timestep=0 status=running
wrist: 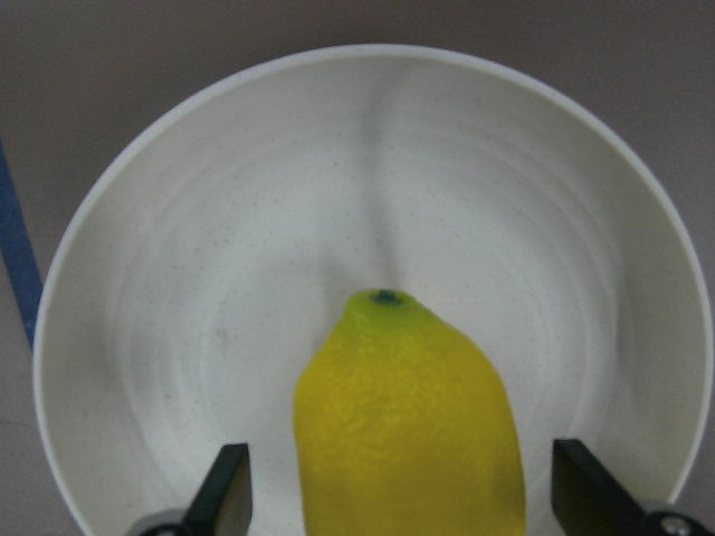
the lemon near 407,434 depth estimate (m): 0.12
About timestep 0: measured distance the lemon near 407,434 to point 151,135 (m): 0.10
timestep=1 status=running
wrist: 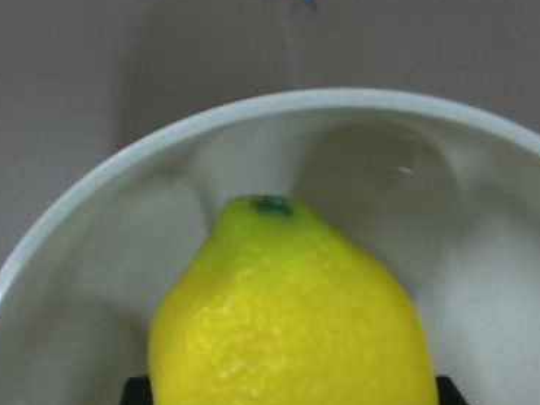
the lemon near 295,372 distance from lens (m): 0.13
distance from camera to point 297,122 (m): 0.19
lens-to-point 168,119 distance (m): 0.19
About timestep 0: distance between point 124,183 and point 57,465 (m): 0.09
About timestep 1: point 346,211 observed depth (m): 0.20
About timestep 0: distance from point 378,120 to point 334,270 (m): 0.05
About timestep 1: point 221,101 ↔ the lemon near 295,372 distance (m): 0.09
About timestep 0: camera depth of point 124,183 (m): 0.14
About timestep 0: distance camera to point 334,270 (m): 0.17
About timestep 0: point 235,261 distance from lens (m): 0.17
